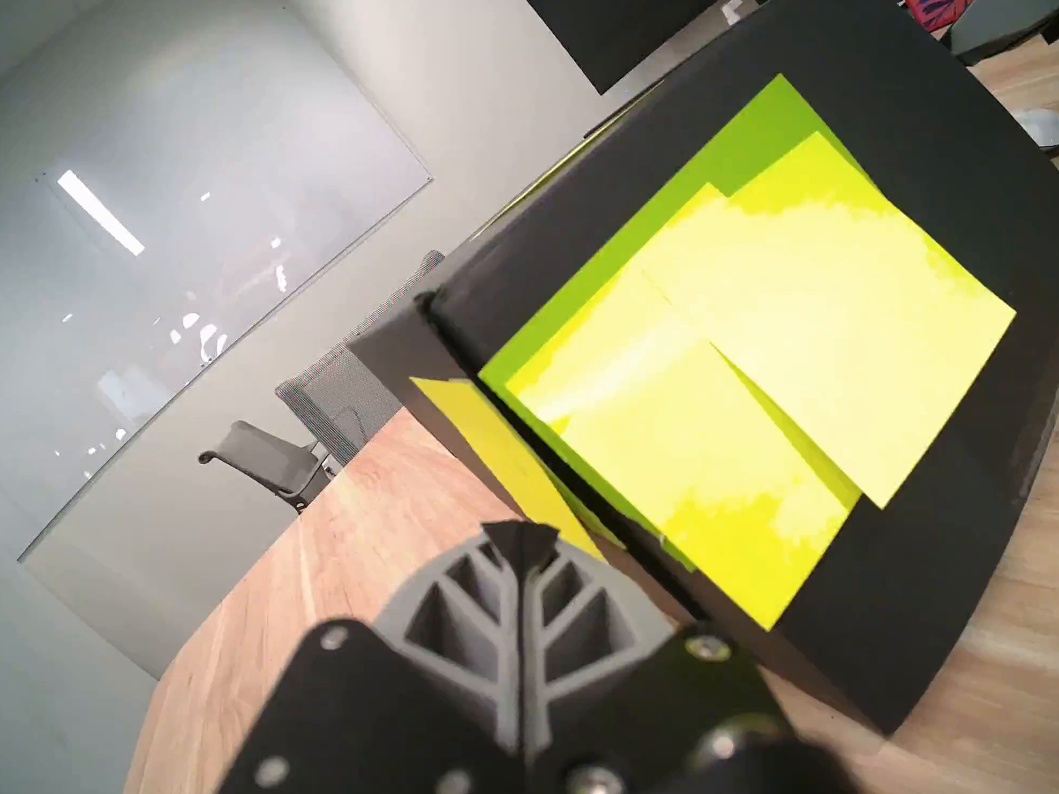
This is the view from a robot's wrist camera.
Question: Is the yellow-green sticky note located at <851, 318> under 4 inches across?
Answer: Yes

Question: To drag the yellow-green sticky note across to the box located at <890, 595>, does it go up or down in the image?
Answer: down

